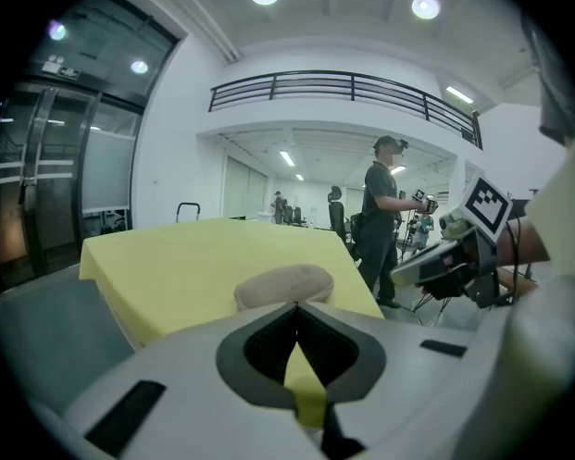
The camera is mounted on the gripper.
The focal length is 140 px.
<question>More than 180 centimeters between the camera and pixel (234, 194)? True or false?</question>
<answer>true</answer>
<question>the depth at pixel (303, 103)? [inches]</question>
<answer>72.7 inches</answer>
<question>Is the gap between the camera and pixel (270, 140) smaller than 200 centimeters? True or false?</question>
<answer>false</answer>
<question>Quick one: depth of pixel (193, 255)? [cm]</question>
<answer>36.7 centimeters</answer>
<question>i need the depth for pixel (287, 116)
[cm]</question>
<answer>195.3 centimeters</answer>
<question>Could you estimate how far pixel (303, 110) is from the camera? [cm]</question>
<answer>187.5 centimeters</answer>
